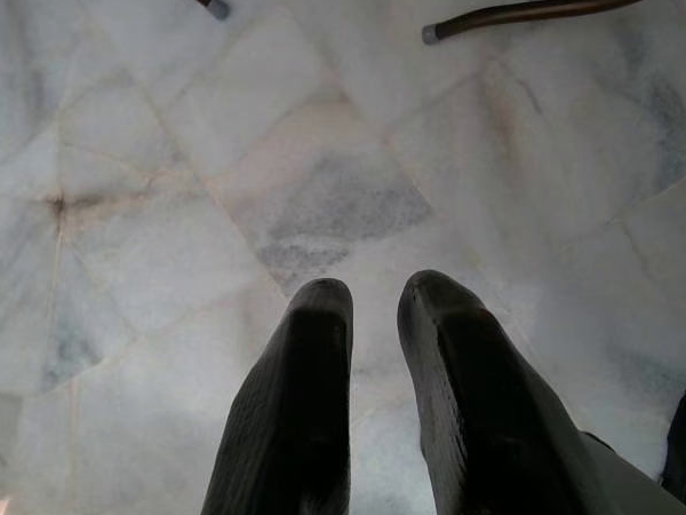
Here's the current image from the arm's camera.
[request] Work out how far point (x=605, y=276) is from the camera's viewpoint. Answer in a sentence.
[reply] From the lens, point (x=605, y=276) is about 65.4 cm away.
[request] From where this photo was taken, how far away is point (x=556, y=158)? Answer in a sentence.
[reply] The camera sees point (x=556, y=158) at a depth of 68.1 cm.
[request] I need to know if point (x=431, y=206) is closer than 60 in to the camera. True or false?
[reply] true
